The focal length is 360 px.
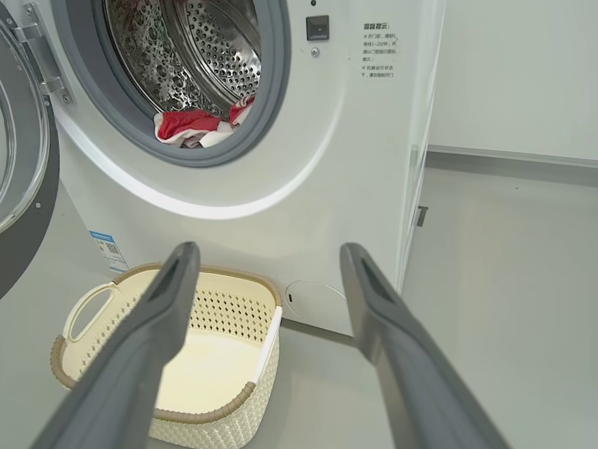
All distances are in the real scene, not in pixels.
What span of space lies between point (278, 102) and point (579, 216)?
822 millimetres

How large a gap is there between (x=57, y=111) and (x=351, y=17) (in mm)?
468

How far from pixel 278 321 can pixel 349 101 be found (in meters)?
0.273

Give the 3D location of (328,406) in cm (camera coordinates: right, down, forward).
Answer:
(4.5, 27.4, 54.2)

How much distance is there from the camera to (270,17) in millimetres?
376

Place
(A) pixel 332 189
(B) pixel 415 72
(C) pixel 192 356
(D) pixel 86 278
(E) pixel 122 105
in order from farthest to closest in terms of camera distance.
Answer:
(D) pixel 86 278 > (C) pixel 192 356 > (E) pixel 122 105 > (A) pixel 332 189 > (B) pixel 415 72

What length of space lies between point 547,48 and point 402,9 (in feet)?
2.250

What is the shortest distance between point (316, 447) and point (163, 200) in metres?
0.434

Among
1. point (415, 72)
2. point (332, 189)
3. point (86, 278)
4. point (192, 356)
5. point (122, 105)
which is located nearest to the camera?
point (415, 72)

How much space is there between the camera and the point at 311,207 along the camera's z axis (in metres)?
0.480

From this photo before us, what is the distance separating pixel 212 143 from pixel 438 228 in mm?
600

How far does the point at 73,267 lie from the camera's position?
2.771ft

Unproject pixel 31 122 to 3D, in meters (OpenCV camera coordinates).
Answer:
(-0.374, -0.145, 0.473)

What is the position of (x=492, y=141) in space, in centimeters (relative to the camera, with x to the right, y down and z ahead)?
(47.8, -20.5, 97.9)

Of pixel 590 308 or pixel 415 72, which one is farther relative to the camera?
pixel 590 308

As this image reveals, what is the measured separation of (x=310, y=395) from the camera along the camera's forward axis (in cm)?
55.7

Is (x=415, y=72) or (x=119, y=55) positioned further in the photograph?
(x=119, y=55)

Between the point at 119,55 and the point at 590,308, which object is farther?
the point at 590,308

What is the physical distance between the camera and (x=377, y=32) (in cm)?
34.4

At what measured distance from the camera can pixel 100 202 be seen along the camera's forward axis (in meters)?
0.614

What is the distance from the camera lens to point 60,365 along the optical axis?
1.353ft

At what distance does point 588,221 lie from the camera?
0.877 meters

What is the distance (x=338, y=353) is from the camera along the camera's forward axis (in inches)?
24.34
